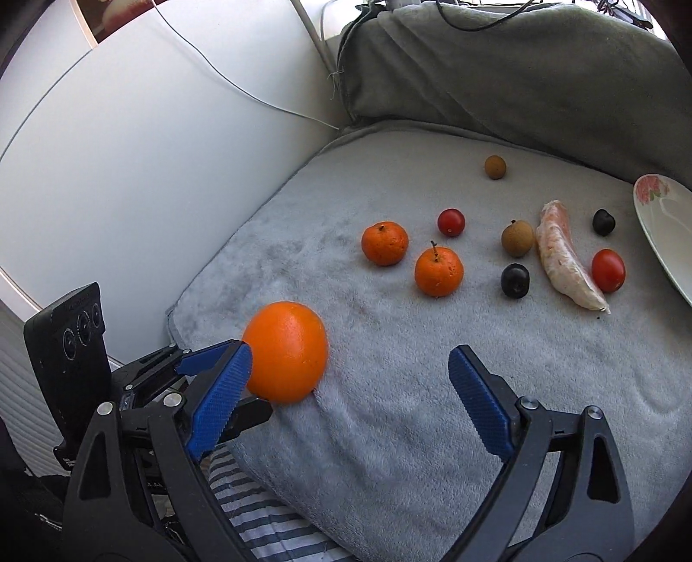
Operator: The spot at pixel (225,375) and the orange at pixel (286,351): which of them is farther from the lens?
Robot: The orange at pixel (286,351), I'd say.
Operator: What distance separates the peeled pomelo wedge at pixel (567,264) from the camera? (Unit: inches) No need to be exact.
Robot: Depth: 5 in.
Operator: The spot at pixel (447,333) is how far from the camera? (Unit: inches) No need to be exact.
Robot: Somewhere near 7 in.
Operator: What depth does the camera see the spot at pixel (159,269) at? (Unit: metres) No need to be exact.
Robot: Roughly 0.32 m from the viewpoint.
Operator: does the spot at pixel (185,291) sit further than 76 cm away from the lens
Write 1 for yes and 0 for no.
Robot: 0
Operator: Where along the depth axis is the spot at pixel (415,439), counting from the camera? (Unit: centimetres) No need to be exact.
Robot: It's roughly 14 cm from the lens.
